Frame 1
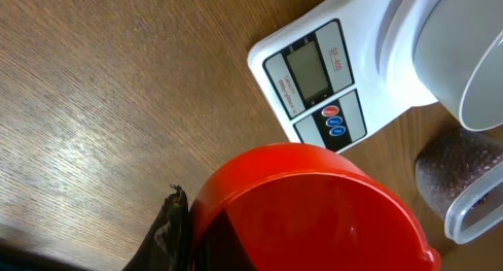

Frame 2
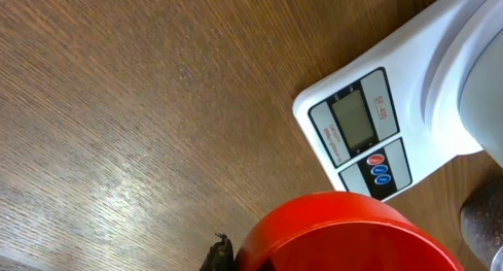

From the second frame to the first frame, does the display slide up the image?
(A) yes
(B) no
(A) yes
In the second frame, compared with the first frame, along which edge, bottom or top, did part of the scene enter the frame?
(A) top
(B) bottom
(A) top
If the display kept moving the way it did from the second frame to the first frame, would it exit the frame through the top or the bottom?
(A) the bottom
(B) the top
(B) the top
